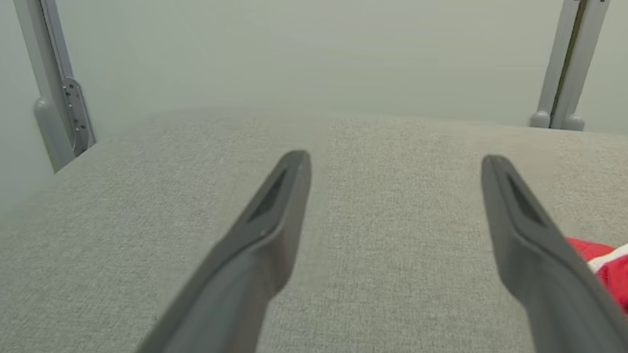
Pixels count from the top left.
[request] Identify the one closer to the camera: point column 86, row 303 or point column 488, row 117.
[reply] Between point column 86, row 303 and point column 488, row 117, the lens is nearest to point column 86, row 303.
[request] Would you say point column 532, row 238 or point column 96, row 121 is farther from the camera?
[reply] Depth comparison of point column 532, row 238 and point column 96, row 121: the farther is point column 96, row 121.
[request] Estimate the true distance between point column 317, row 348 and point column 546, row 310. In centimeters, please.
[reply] The distance of point column 317, row 348 from point column 546, row 310 is about 19.2 cm.
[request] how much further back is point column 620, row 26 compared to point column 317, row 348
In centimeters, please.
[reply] The camera's distance to point column 620, row 26 is greater than its distance to point column 317, row 348 by 44.8 cm.
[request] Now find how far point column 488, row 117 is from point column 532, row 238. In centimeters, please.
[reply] Between point column 532, row 238 and point column 488, row 117, the distance is 83.2 cm.
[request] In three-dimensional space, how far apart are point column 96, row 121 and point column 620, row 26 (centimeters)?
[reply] Taking depth into account, point column 96, row 121 and point column 620, row 26 are 108.2 cm apart.
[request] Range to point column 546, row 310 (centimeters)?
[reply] The distance from the camera to point column 546, row 310 is 6.8 cm.
